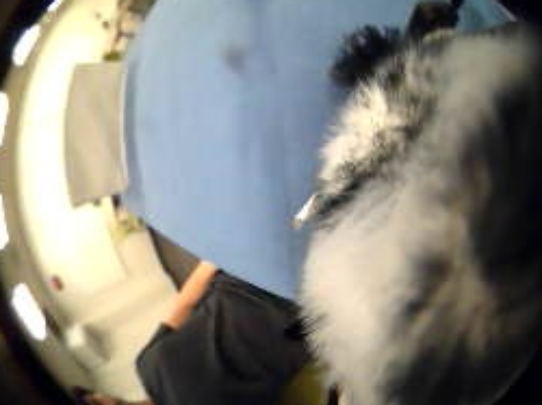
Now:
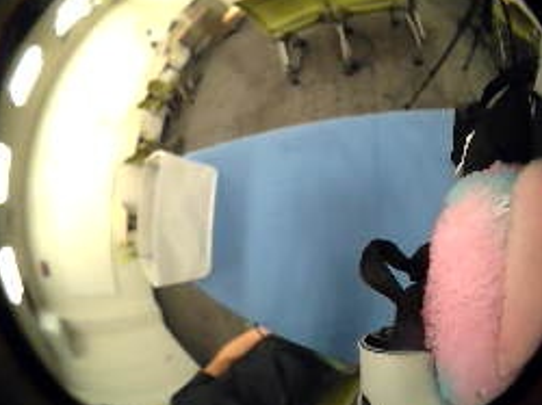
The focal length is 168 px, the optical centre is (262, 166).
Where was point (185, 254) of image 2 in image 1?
[96, 164]
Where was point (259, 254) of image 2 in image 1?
[140, 115]
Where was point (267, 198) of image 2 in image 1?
[146, 40]
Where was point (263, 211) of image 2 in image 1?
[142, 57]
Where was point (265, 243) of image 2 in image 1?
[143, 94]
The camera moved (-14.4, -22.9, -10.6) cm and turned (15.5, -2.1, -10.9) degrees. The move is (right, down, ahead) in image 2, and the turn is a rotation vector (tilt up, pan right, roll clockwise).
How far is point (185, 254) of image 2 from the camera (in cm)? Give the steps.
Same point in image 1: (96, 164)
Lens distortion: too large to triangulate
Depth ≈ 38.3 cm
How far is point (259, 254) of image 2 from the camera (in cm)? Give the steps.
Same point in image 1: (140, 115)
Lens distortion: too large to triangulate
Depth ≈ 32.5 cm
